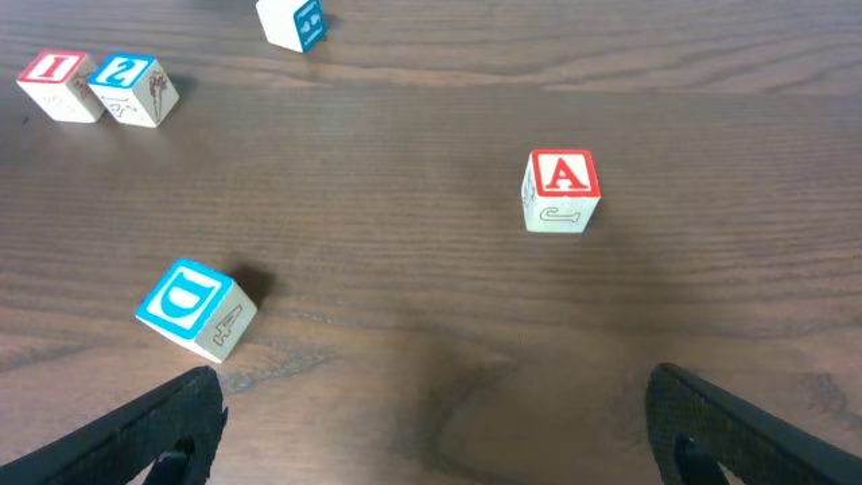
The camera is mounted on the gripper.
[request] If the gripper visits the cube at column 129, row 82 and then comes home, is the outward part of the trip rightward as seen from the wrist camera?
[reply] No
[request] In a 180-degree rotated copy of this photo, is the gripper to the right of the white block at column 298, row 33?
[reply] No
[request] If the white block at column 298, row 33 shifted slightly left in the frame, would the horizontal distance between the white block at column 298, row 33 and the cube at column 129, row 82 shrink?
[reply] Yes
